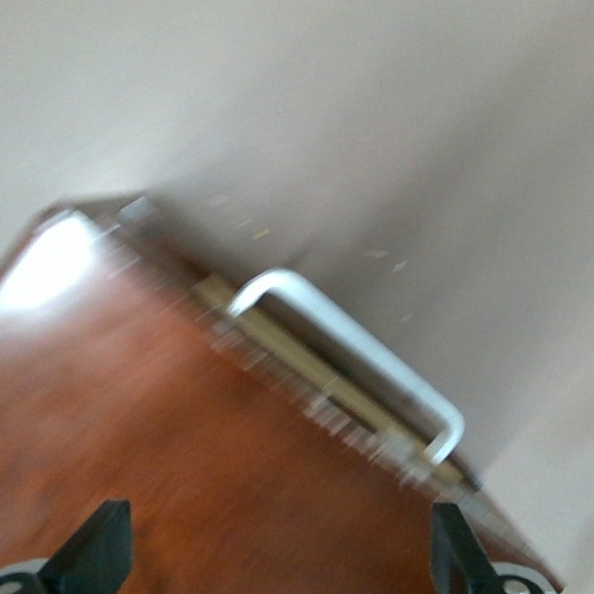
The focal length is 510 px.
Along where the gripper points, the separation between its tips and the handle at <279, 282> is 0.136 m.
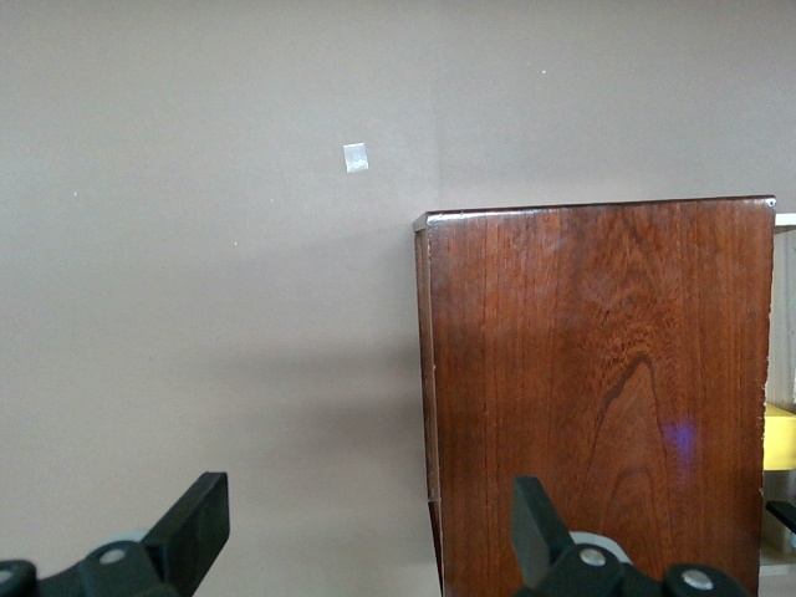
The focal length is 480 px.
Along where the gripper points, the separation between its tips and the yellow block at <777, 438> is 0.249 m.
